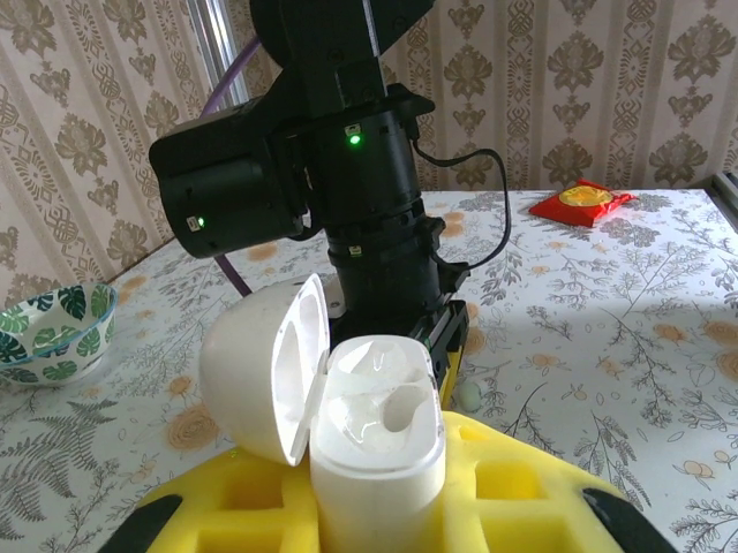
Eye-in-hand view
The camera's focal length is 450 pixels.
### Given 0.06 m, is the surface at (346, 394) nearer the camera than that? Return a boolean.
false

### Say whether the surface at (513, 396) sits closer to the lens than the surface at (657, 32) does. Return a boolean.
true

### Estimate how far from the lens the surface at (148, 512) is. Use m.
Looks like 0.059 m.

### Need the farther of the surface at (348, 452) and the surface at (435, 335) from the camera.
The farther one is the surface at (435, 335).

### What depth would a depth sensor at the camera report for the surface at (249, 177)? Use m.
The depth is 0.215 m.

### What is the distance between the surface at (513, 396) and the surface at (249, 177), measured point to point? Use m.
Roughly 0.232 m.

